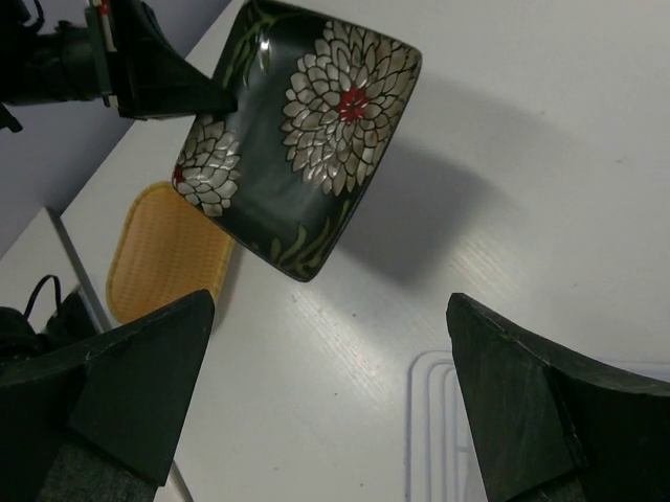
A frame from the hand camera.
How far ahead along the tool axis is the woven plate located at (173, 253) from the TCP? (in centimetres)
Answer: Roughly 25.6 cm ahead of the tips.
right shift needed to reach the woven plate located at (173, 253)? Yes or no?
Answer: no
